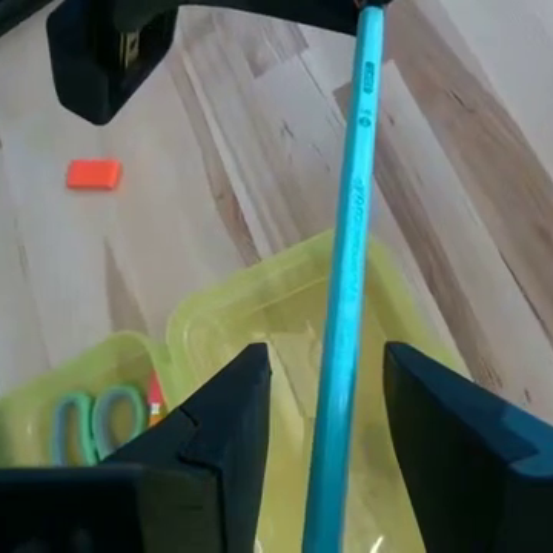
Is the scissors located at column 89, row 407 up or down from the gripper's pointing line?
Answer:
down
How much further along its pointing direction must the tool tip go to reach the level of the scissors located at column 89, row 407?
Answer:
193 mm
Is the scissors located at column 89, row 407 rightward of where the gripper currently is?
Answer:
no
